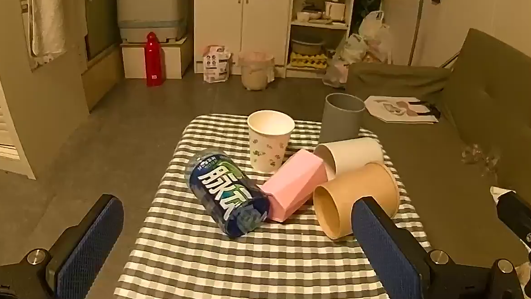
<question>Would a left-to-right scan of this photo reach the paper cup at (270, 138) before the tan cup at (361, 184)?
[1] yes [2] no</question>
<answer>[1]</answer>
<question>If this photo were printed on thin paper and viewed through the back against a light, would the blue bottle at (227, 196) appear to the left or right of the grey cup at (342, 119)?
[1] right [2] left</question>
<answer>[1]</answer>
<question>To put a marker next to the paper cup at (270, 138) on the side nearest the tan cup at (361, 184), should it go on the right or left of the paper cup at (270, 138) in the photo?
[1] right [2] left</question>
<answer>[1]</answer>
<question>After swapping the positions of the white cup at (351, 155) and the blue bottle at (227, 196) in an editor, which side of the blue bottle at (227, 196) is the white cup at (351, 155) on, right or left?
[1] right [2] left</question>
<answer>[2]</answer>
